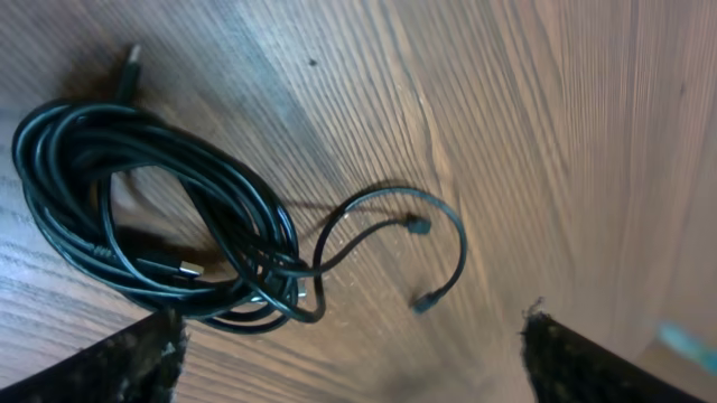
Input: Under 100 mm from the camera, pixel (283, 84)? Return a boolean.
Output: False
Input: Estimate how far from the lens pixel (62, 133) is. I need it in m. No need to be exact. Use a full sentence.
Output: Relative to the camera, pixel (62, 133) sits at a depth of 0.13 m.
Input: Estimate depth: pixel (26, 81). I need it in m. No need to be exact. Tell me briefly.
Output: Pixel (26, 81) appears at a camera distance of 0.14 m.
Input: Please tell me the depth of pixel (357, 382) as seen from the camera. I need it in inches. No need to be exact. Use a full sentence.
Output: From where the picture was taken, pixel (357, 382) is about 13 in away.
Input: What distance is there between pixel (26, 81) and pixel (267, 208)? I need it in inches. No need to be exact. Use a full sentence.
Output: The segment joining pixel (26, 81) and pixel (267, 208) has a length of 4 in.
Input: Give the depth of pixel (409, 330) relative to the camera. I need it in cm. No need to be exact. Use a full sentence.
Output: From the viewpoint of this photo, pixel (409, 330) is 33 cm away.
